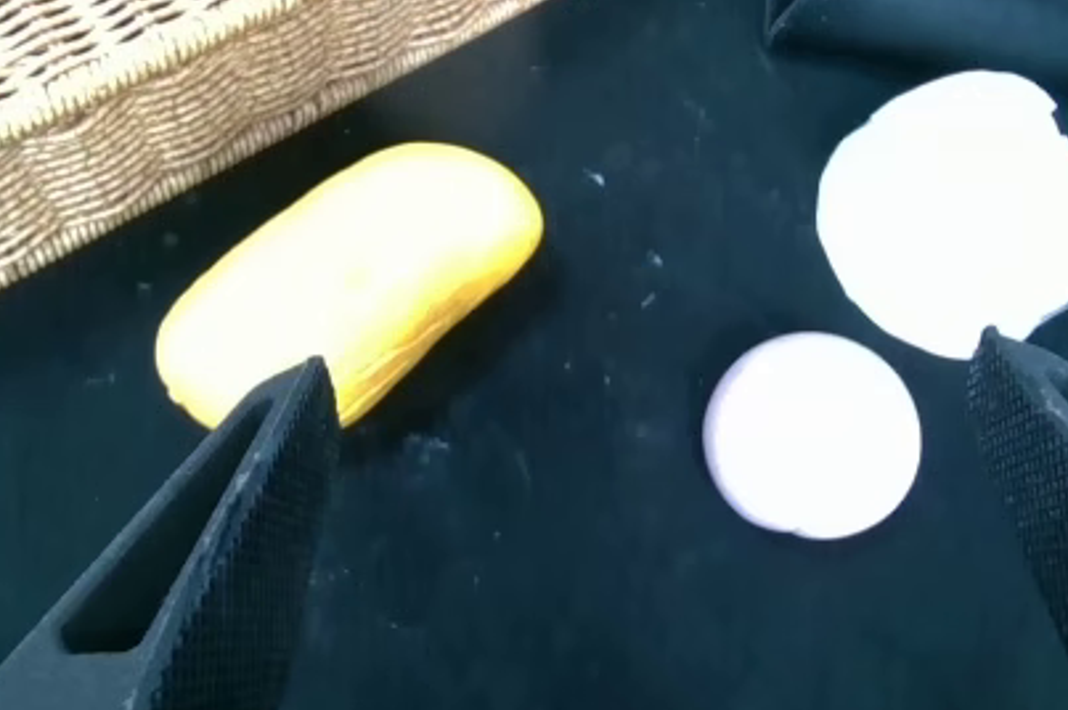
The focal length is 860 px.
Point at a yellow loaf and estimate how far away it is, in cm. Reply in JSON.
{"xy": [372, 263], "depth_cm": 23.7}
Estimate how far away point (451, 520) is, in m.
0.270
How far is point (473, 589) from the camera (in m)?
0.266
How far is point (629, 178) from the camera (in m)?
0.316
